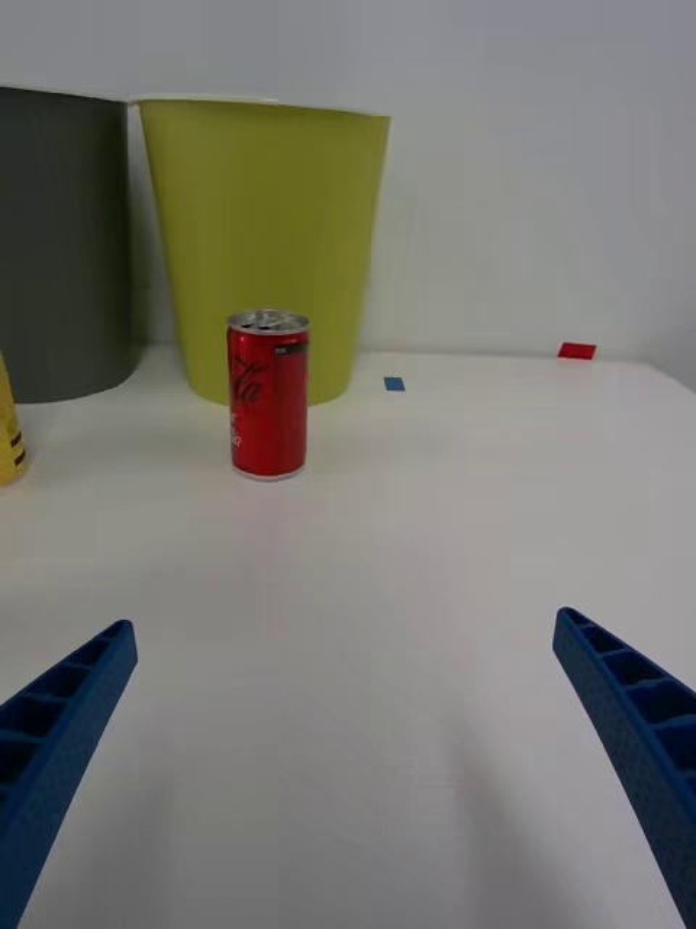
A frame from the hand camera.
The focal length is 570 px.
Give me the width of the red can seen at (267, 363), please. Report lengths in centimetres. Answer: About 4.8 cm
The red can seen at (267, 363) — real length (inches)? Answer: About 4.4 in
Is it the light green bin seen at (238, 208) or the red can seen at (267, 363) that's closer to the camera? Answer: The red can
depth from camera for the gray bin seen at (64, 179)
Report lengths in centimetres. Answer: About 41.2 cm
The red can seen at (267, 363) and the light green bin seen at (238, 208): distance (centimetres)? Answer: About 14.1 cm
